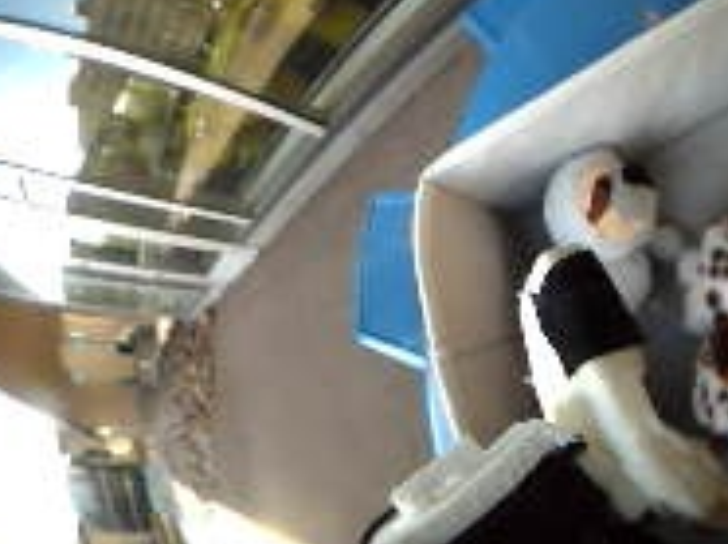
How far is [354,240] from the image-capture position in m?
1.686

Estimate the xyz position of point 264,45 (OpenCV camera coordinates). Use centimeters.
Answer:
(-50.7, -108.3, 114.2)

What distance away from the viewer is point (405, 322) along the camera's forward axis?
0.817m

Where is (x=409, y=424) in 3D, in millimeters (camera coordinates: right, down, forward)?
(202, 723, 1328)

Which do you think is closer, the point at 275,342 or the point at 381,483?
the point at 381,483

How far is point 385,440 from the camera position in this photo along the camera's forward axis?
4.678 feet

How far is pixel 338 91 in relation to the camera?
1.474 meters

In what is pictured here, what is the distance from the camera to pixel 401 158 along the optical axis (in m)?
1.446

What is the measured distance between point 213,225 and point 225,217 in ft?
1.066

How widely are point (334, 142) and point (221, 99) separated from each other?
0.686 meters

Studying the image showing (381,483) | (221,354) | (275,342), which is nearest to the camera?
(381,483)

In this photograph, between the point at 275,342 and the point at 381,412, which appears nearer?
the point at 381,412

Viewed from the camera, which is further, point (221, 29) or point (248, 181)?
point (248, 181)

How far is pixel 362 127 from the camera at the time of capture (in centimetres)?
154.6

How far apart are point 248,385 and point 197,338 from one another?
1.743m

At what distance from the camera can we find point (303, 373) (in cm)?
200.7

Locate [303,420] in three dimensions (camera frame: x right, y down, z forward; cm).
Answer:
(-42.2, 104.5, 197.7)

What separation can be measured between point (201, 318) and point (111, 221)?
7.328 ft

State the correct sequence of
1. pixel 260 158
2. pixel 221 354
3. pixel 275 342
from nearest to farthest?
1. pixel 260 158
2. pixel 275 342
3. pixel 221 354

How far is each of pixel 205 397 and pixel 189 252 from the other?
7.250 feet

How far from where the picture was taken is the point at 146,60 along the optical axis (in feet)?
3.079

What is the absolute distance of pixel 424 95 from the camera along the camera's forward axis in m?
1.340

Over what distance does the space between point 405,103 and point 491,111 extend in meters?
1.367
